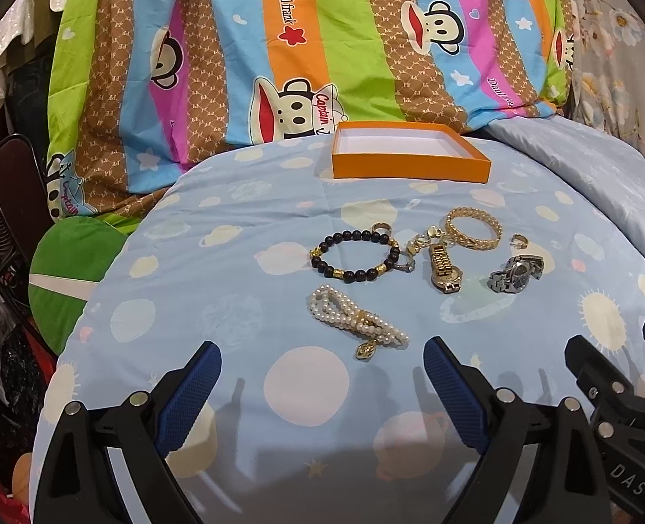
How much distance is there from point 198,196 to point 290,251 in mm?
197

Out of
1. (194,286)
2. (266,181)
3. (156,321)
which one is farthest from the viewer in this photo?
(266,181)

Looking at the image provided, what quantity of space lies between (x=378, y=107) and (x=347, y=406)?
606 millimetres

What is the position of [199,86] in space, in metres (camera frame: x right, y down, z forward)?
(-0.305, -0.441, 0.520)

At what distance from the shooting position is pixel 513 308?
0.506 feet

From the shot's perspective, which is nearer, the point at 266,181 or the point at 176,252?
the point at 176,252

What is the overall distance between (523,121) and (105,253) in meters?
0.970

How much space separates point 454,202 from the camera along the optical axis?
25.8cm

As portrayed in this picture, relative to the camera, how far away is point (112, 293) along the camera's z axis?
0.671 feet

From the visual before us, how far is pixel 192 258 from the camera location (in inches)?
9.18

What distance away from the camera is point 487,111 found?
484 millimetres

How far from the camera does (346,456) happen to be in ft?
0.346

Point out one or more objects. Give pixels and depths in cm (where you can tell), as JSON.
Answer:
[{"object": "light blue bedspread", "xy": [198, 226], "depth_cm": 27.6}, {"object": "orange box", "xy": [410, 167], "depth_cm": 30.0}, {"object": "pearl bracelet", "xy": [357, 318]}]

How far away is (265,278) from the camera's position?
204 mm

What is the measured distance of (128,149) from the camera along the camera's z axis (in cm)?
45.6

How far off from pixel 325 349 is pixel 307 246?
0.326 ft

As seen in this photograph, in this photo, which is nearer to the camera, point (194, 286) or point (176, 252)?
point (194, 286)

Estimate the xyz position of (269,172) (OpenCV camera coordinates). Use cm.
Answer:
(-7.4, -12.7, 36.2)
